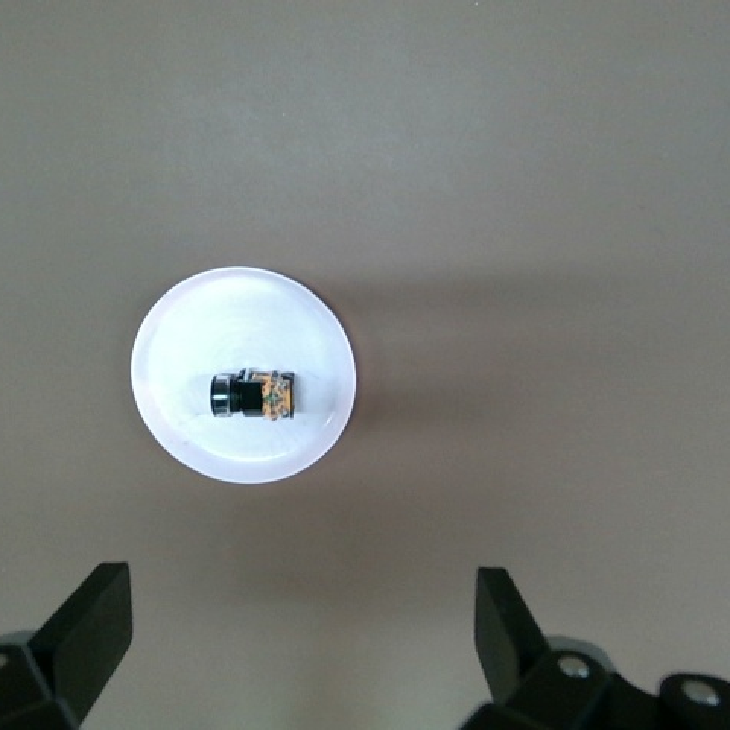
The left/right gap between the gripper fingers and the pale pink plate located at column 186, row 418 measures 12.6 centimeters to the left.
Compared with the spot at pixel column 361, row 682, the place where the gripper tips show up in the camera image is higher.
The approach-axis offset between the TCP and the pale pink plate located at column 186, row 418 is 34.7 centimeters.
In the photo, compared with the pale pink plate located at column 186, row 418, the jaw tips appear lower.
